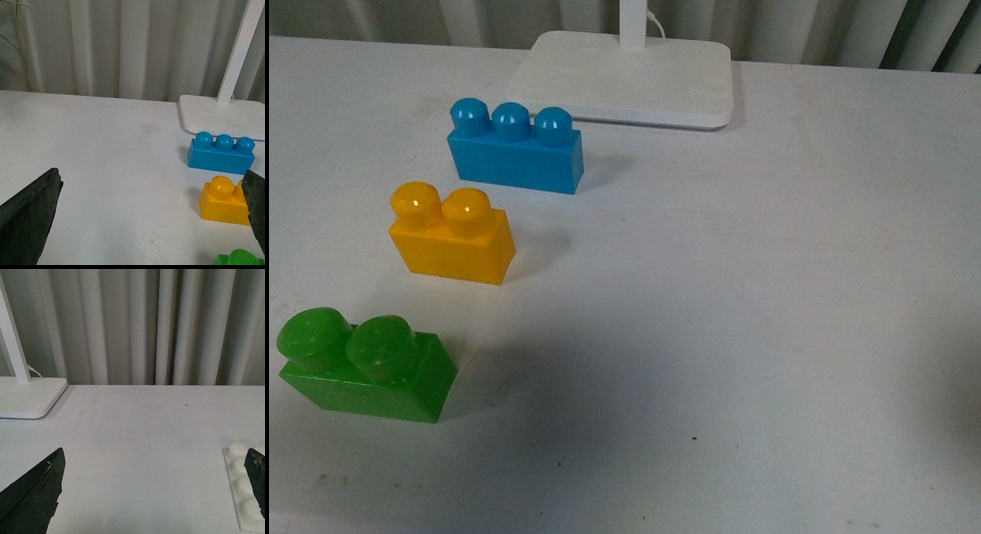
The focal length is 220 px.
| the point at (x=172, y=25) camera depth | 54.7 cm |
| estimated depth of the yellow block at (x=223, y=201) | 26.2 cm |
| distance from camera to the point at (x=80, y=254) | 23.5 cm |
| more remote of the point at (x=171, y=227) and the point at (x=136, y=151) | the point at (x=136, y=151) |
